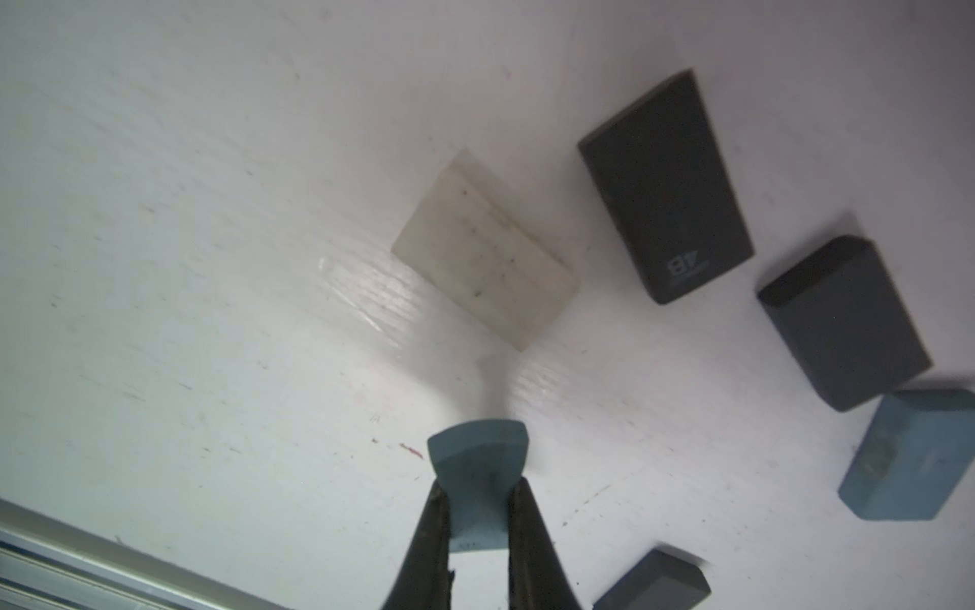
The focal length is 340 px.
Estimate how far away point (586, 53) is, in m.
0.076
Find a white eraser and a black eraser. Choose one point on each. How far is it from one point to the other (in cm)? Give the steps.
White eraser: pixel (483, 248), depth ~ 8.5 cm
Black eraser: pixel (664, 189), depth ~ 7.9 cm
Offset across the image ~ 4.4 cm
Depth offset = 8.5 - 7.9 = 0.6 cm
Total distance = sqrt(offset across the image**2 + depth offset**2) = sqrt(4.4**2 + 0.6**2) = 4.4 cm
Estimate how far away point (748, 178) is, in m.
0.085
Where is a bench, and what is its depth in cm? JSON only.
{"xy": [211, 265], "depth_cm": 9.7}
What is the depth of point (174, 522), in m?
0.141
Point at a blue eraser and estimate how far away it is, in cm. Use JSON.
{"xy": [478, 454], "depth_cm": 8.6}
